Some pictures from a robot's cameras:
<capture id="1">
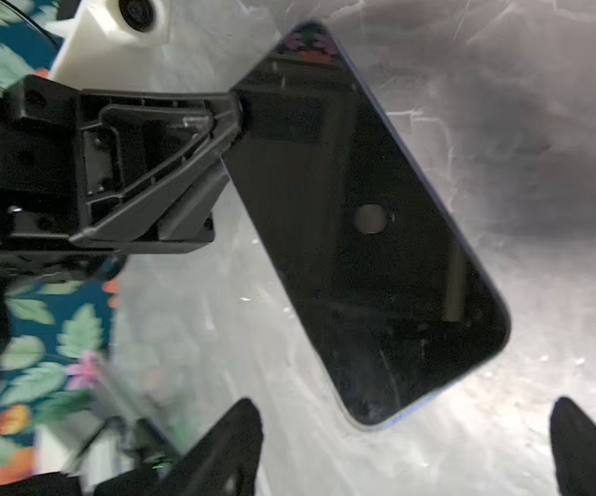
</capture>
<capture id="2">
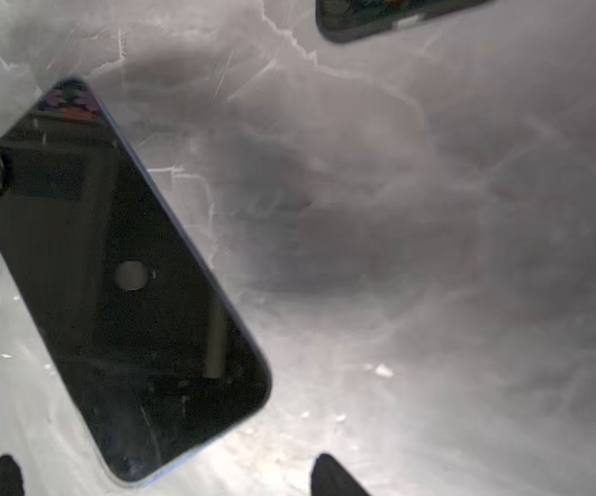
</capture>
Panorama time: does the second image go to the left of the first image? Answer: No.
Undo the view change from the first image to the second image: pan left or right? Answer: Left.
